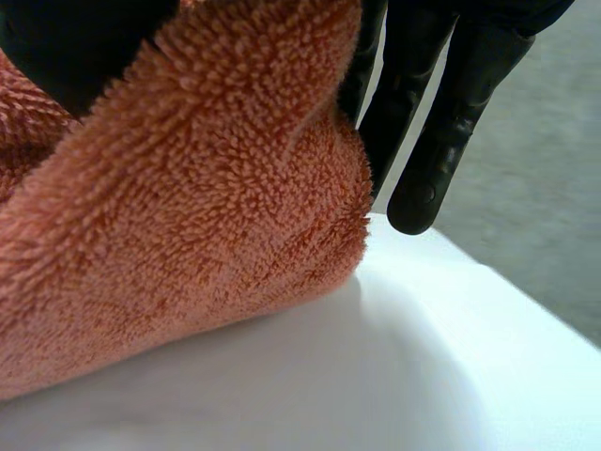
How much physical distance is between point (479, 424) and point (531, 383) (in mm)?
50

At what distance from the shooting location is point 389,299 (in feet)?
0.776

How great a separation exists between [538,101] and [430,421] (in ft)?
1.576

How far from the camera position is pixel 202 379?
0.469ft

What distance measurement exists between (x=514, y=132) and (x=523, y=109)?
0.097ft

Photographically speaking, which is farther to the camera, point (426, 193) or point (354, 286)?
point (354, 286)

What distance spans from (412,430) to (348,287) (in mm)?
115

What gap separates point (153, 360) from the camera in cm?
14.8

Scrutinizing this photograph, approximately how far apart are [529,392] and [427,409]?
5.7 centimetres

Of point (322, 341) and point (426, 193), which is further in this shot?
point (322, 341)

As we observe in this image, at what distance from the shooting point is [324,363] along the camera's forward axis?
0.164 m

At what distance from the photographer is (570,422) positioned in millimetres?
151

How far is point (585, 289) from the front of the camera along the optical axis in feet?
1.814

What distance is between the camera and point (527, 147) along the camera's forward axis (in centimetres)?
48.8

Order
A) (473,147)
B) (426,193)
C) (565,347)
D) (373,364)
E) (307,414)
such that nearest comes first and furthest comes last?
1. (426,193)
2. (307,414)
3. (373,364)
4. (565,347)
5. (473,147)

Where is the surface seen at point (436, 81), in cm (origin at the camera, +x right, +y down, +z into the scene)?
(17.3, -17.5, 45.7)

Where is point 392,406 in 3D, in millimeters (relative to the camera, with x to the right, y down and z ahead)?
(38, 73, 146)

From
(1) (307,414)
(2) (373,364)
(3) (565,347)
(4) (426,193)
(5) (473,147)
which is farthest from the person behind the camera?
(5) (473,147)

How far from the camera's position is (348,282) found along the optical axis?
0.826 feet

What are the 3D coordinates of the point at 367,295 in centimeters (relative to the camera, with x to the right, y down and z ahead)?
(4.5, 4.7, 23.7)

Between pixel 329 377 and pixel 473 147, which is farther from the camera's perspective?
pixel 473 147

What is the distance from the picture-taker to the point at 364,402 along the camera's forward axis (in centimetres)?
14.5

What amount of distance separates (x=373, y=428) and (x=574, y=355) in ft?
0.471
